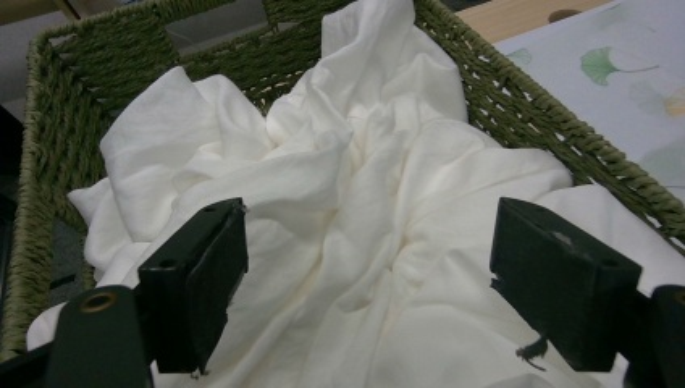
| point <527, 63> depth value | 35.5 cm |
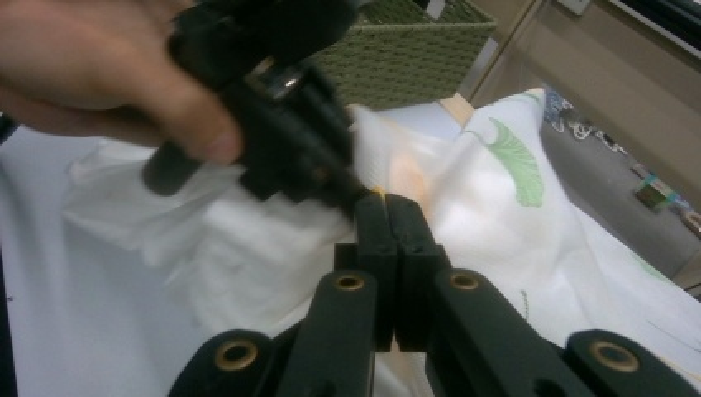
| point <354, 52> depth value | 36.7 cm |
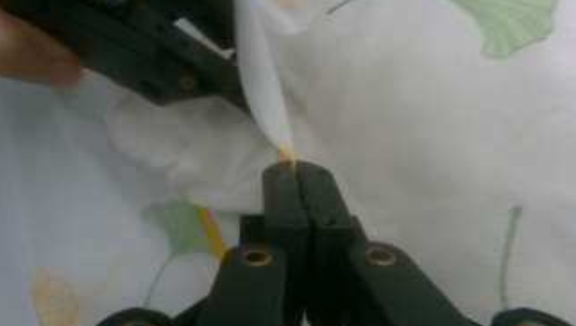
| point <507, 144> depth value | 19.2 cm |
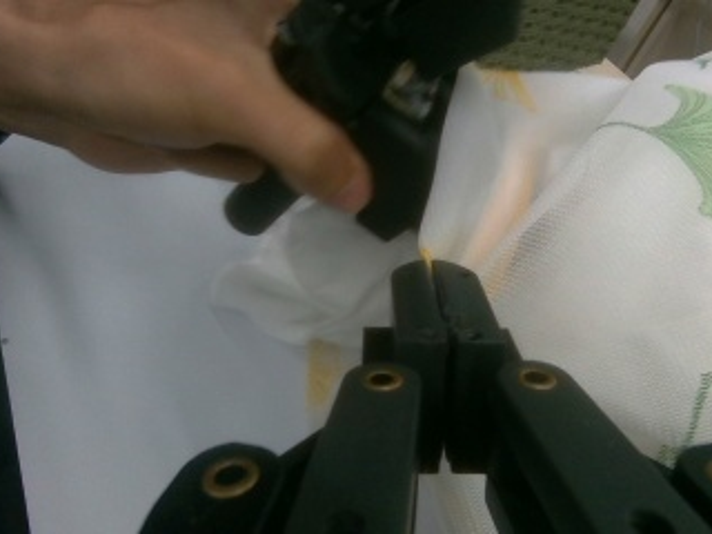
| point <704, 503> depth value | 5.0 cm |
